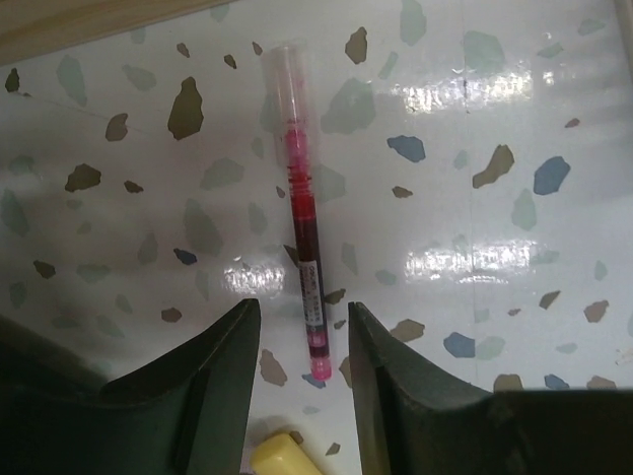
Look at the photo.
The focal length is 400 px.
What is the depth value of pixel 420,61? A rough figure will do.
Around 6 inches.
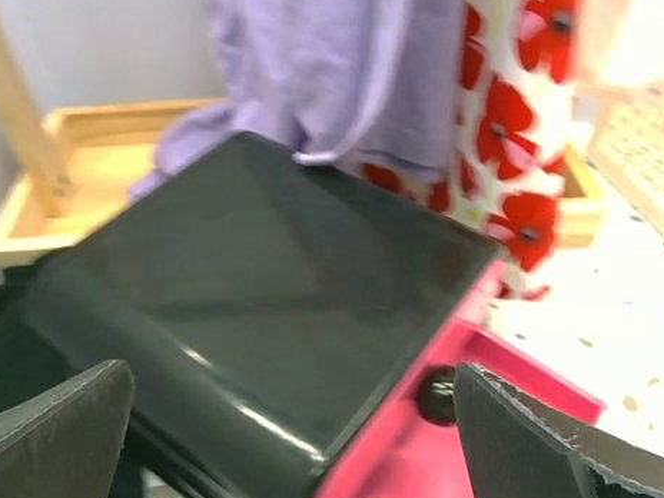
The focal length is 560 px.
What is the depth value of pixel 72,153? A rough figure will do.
Around 26 inches.
